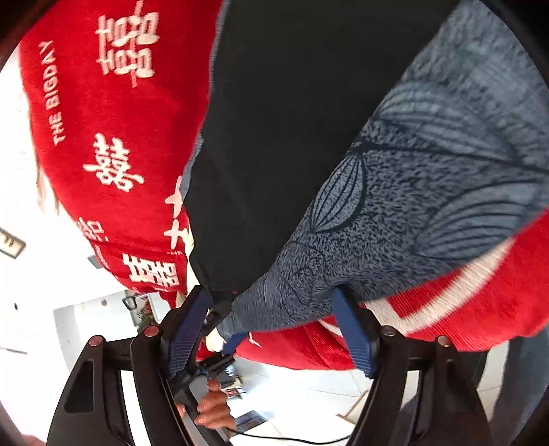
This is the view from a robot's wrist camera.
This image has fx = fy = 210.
Is the camera closer to the surface at [253, 305] than to the surface at [110, 150]? Write 1 for yes and 0 for no.

1

Is the camera closer to the surface at [217, 64] than to the surface at [182, 129]? Write 1 for yes and 0 for no.

1

Is the camera closer to the surface at [141, 233] than to the surface at [218, 286]? Write 1 for yes and 0 for no.

0

Looking at this photo, what's the depth of the surface at [200, 204] in centimetres? Roughly is fine. Reply in plain English.

Roughly 34 centimeters from the viewpoint.

